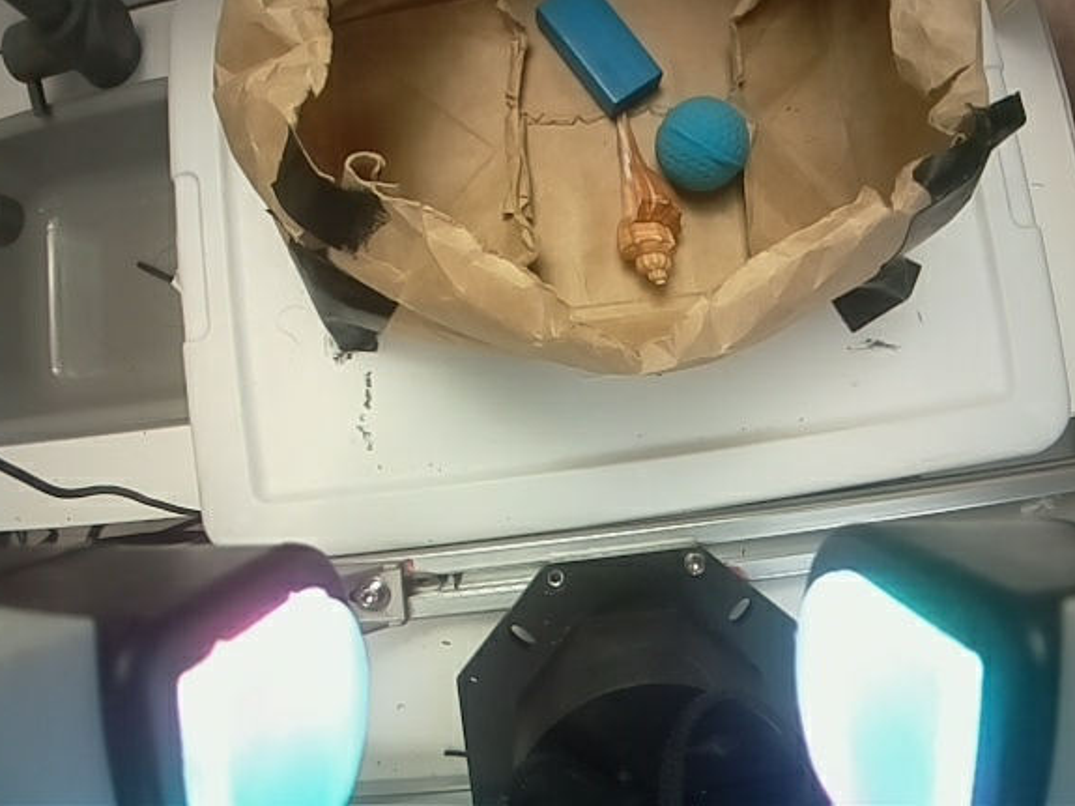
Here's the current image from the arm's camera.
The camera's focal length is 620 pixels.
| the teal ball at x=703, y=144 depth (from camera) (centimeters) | 25.5 |
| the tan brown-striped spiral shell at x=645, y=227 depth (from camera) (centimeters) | 26.3 |
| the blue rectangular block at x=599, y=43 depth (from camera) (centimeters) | 28.1 |
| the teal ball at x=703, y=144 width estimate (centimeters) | 4.0 |
